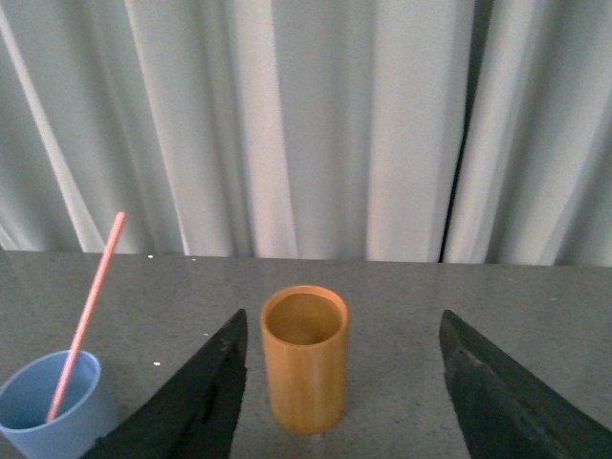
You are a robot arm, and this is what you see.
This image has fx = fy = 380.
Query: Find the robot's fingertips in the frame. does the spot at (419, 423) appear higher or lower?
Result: The spot at (419, 423) is lower in the frame.
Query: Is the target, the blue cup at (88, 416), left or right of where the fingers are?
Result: Left, judging by the image.
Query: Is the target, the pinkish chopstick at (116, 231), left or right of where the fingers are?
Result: Left, judging by the image.
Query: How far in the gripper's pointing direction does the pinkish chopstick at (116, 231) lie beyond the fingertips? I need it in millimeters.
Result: About 218 millimeters.
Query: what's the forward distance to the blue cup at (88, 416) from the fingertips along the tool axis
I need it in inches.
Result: Roughly 5 inches.
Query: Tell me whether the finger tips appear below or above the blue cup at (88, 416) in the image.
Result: In the image, the finger tips are above the blue cup at (88, 416).
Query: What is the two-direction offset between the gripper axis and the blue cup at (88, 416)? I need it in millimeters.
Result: The in-plane displacement from the gripper axis to the blue cup at (88, 416) amounts to 187 millimeters to the left and 214 millimeters down.
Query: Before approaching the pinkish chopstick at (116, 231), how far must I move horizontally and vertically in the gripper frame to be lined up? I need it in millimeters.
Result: The gripper should go 179 millimeters to the left and 98 millimeters down.
